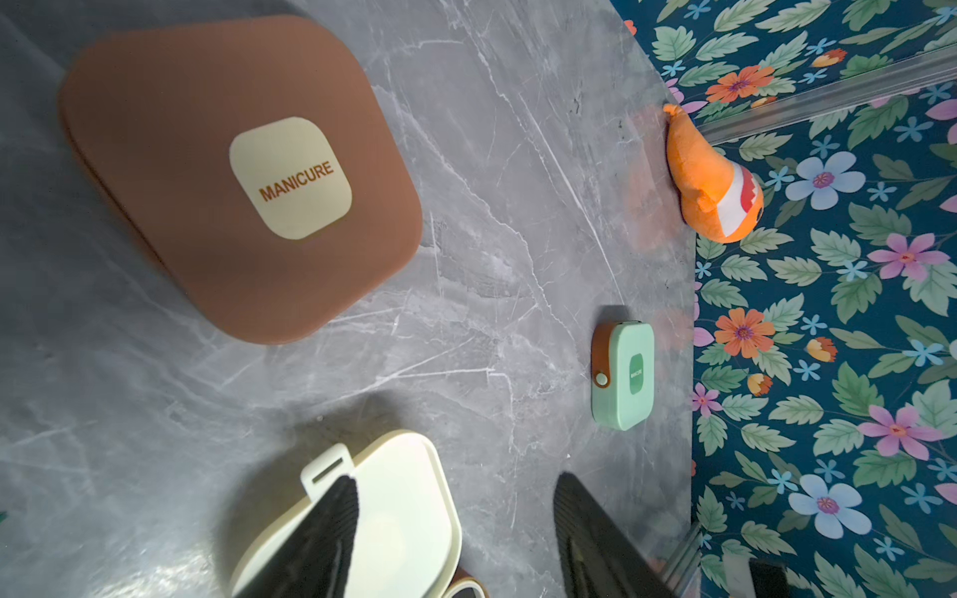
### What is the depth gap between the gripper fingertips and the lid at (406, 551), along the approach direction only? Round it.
5cm

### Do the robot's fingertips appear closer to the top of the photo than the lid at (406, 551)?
yes

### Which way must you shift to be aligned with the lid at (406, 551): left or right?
left

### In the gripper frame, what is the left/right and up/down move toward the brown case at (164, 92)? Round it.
left by 10cm, up by 10cm

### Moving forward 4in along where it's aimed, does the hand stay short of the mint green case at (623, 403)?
yes

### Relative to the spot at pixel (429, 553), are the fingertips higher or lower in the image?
higher

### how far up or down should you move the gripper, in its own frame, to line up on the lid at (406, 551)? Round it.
down by 12cm

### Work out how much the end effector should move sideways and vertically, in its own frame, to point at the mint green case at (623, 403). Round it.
right by 17cm, down by 16cm

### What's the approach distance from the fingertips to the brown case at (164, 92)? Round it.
6cm

